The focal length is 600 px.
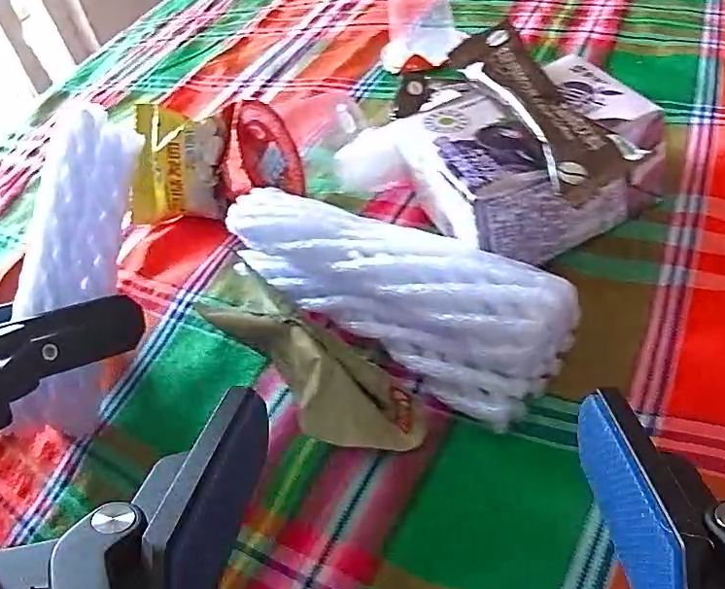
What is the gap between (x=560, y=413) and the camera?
0.148m

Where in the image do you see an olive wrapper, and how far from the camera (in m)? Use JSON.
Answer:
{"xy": [327, 364], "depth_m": 0.162}

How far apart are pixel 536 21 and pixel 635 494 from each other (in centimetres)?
26.8

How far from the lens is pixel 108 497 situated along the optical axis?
0.171 meters

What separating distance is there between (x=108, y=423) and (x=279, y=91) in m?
0.191

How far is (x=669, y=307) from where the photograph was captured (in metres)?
0.155

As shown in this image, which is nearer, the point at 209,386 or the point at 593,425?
the point at 593,425

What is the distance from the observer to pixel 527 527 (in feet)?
0.433

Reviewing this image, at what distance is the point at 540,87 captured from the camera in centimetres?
17.0

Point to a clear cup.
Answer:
[419, 10]

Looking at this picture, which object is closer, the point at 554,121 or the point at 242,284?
the point at 554,121

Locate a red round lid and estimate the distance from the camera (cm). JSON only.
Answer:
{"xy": [268, 151], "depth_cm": 21.4}

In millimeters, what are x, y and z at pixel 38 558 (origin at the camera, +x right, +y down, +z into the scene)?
(-49, 40, 74)

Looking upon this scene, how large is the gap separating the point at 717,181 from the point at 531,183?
0.080 metres

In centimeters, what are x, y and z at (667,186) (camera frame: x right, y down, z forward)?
(10.3, -3.6, 18.3)

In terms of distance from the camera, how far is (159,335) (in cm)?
21.1

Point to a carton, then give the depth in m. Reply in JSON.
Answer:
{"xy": [529, 222], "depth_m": 0.160}

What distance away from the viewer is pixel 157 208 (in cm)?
24.7

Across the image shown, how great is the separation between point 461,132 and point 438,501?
10.6 cm

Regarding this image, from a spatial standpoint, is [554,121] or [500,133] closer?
[554,121]

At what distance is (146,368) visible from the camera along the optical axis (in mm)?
202

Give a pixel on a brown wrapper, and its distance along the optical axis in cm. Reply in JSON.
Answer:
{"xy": [540, 92], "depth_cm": 16.9}

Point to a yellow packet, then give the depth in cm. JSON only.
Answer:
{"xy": [176, 175], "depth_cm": 23.1}
